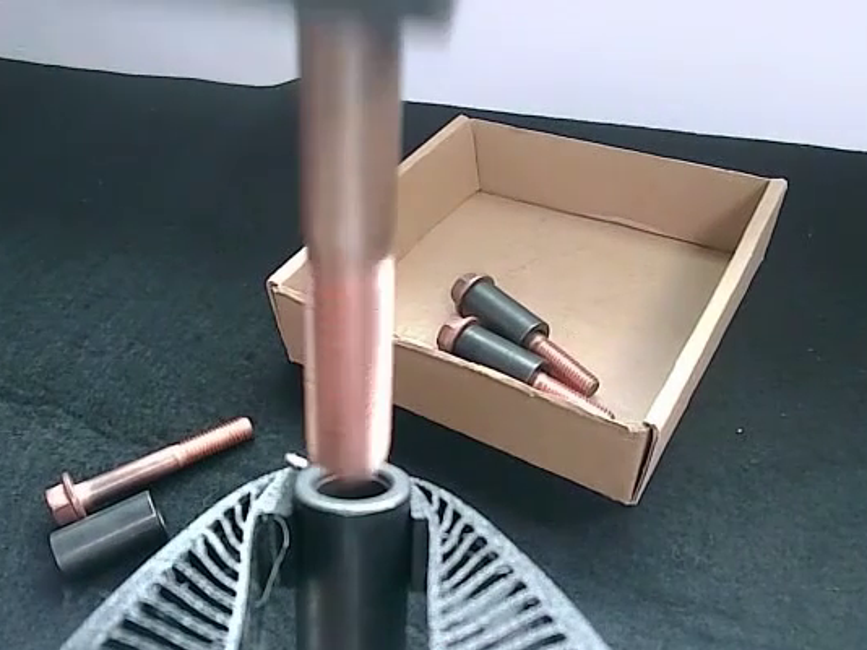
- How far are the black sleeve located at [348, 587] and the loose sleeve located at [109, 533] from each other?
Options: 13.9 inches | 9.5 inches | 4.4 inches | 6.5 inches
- 6.5 inches
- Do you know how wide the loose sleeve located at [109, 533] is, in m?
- 0.019 metres
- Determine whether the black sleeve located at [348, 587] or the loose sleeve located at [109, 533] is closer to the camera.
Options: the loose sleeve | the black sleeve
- the black sleeve
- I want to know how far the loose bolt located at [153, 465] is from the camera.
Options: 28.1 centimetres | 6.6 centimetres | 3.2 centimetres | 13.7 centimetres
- 28.1 centimetres
